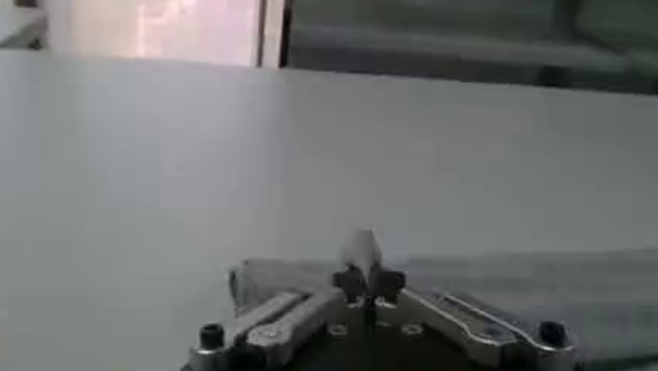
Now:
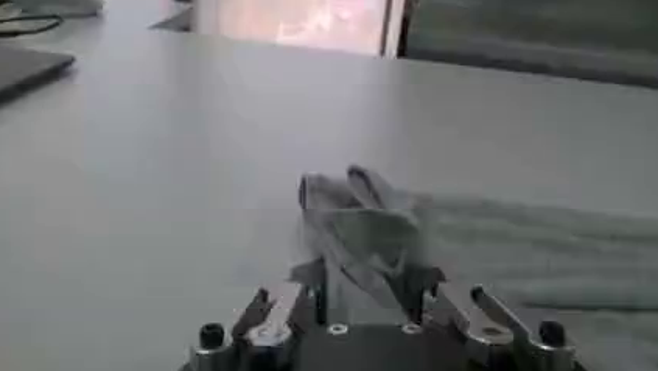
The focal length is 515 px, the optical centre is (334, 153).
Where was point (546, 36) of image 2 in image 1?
[420, 25]
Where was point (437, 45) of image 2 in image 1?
[320, 40]
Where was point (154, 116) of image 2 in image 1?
[19, 183]
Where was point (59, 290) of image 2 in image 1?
out of view
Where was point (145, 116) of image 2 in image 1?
[6, 184]
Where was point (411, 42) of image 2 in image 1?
[294, 39]
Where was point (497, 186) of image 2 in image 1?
[425, 232]
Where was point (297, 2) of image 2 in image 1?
out of view
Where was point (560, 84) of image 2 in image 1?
[452, 90]
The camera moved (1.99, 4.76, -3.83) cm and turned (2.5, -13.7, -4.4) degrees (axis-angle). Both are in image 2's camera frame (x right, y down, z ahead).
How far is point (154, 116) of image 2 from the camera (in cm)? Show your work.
Same point in image 1: (19, 183)
Lens distortion: small
With the camera's turn undone = (19, 183) rotated by (-2.5, 13.7, 4.4) degrees = (167, 184)
Disparity in y = 184 − 116 = 68 px
Pixels from centre = 184 − 153 = 31 px
Depth = (focal length × move down − pixels from centre × move ahead) ÷ disparity = (515 × 4.76 − 31 × (-3.83)) ÷ 68 = (2451.4 − (-118.73)) ÷ 68 = 2570.13 ÷ 68 = 37.8 cm
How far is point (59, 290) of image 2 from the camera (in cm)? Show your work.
Same point in image 1: out of view, so can't triangulate
Depth ≈ 20.2 cm
